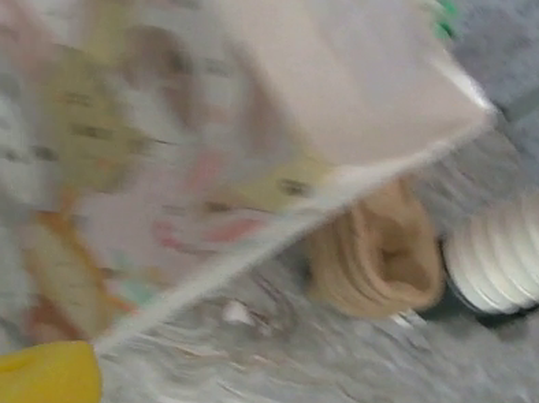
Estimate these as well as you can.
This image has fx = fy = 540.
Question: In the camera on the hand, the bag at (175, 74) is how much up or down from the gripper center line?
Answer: up 3.2 cm

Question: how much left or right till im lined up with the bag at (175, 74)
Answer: left 4.9 cm

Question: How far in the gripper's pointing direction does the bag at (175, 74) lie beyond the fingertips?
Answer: about 7.5 cm

